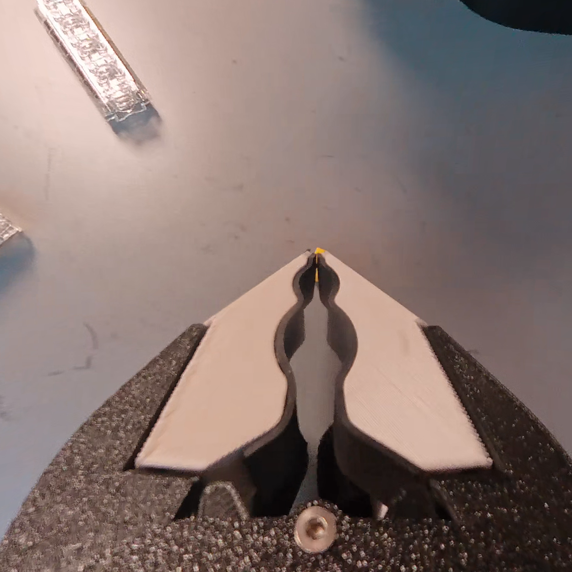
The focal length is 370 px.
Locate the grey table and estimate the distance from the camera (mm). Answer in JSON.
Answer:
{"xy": [311, 94], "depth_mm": 204}

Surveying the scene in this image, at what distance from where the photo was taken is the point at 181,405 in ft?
0.253

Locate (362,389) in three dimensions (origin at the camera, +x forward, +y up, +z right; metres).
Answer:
(0.077, -0.023, 0.017)

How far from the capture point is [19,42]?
205 millimetres

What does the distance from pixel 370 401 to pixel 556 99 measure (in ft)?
0.787

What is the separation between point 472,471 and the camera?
0.196ft

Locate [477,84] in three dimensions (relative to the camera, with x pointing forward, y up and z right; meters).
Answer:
(0.210, 0.118, 0.114)

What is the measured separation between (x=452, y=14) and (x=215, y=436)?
0.899 ft

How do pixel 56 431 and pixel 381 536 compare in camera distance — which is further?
pixel 56 431

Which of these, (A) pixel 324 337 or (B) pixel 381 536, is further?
(A) pixel 324 337

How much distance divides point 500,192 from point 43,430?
24.0cm

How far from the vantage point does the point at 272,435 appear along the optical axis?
6.9cm

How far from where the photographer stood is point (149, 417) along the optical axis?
0.075 metres

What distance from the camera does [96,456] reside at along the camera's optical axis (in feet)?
0.224

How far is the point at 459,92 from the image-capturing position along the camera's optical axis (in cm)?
20.8

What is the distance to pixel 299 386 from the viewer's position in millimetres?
161

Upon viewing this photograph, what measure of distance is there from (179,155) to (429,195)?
12.9 centimetres
